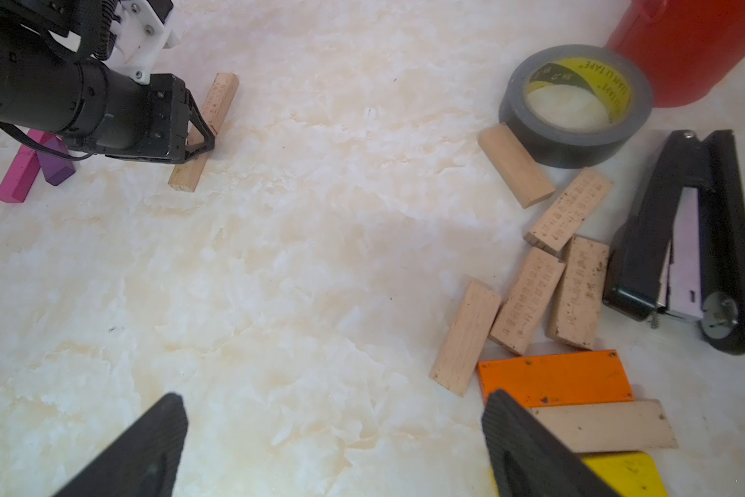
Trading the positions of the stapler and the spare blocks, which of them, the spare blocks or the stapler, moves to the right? The spare blocks
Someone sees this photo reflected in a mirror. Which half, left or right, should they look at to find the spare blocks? Left
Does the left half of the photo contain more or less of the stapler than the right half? Less
